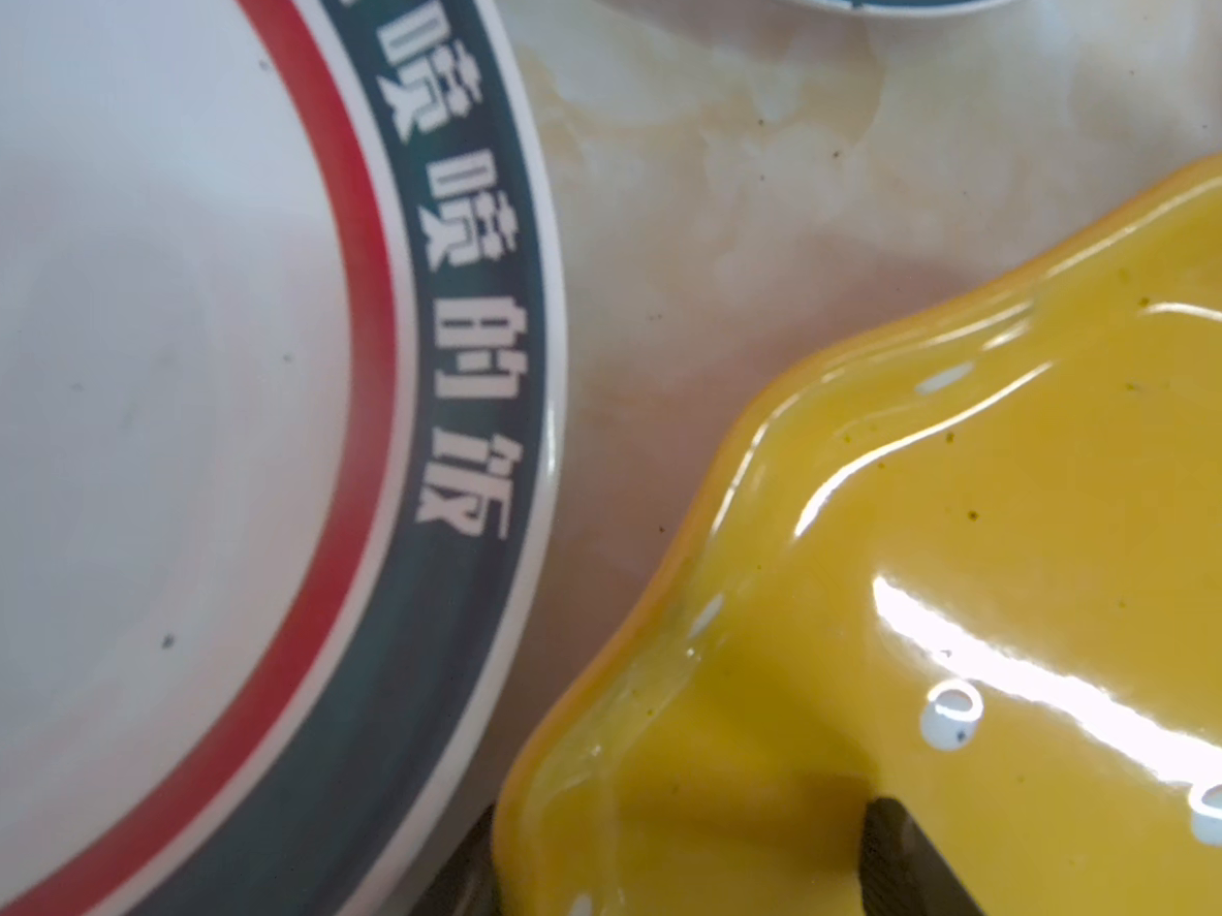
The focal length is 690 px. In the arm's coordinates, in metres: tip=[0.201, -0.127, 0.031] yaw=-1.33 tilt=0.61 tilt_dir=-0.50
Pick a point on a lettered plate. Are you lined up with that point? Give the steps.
Lettered plate: pixel (144, 261)
Spot straight below the gripper: (699, 829)
Offset right in the image ~ -0.063 m
Offset up in the image ~ 0.071 m
Image right, in the arm's axes = (cos(yaw), sin(yaw)) = (cos(-1.33), sin(-1.33)) = (0.238, -0.971)
Image up, in the arm's axes = (-sin(yaw), cos(yaw)) = (0.971, 0.238)
Move = offset right * image right + offset up * image up = -0.063 * (0.238, -0.971) + 0.071 * (0.971, 0.238) = (0.054, 0.078) m
Target = tip + move = (0.201, -0.127) + (0.054, 0.078) = (0.255, -0.049) m
Distance to move = sqrt(0.054**2 + 0.078**2) = 0.095 m
Lined up (within 0.02 m)? 0.095 >= 0.02, so no
